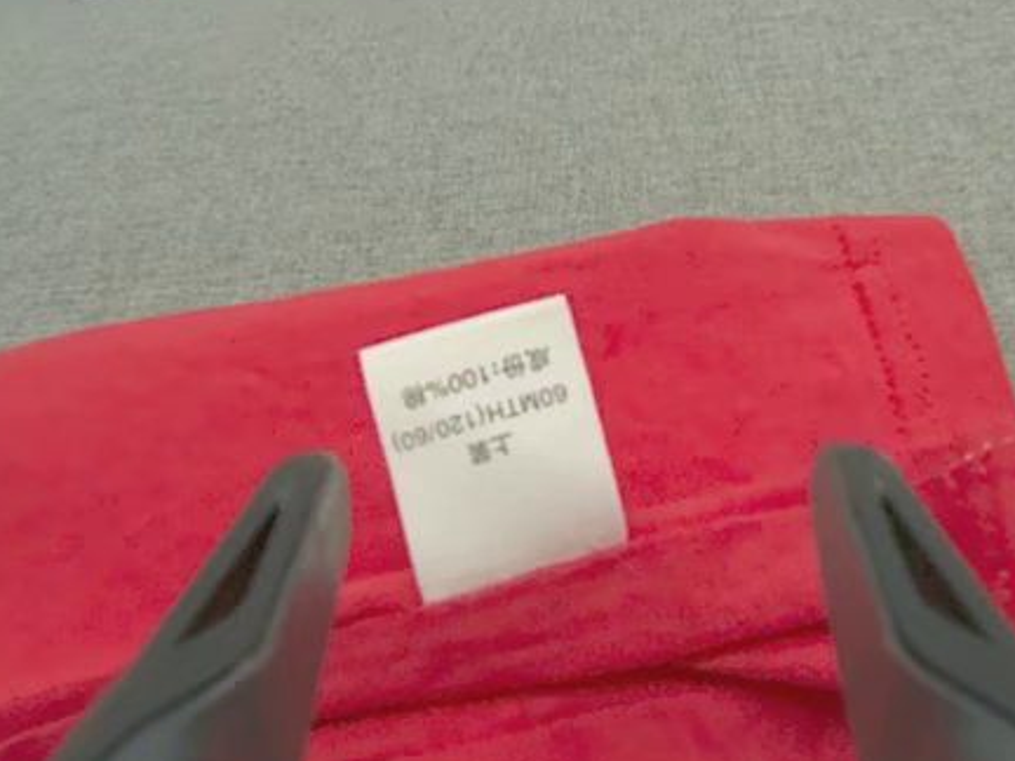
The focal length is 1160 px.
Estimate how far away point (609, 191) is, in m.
0.240
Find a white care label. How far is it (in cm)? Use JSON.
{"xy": [478, 384], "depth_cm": 14.3}
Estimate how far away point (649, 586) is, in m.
0.153
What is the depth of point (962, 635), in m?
0.083
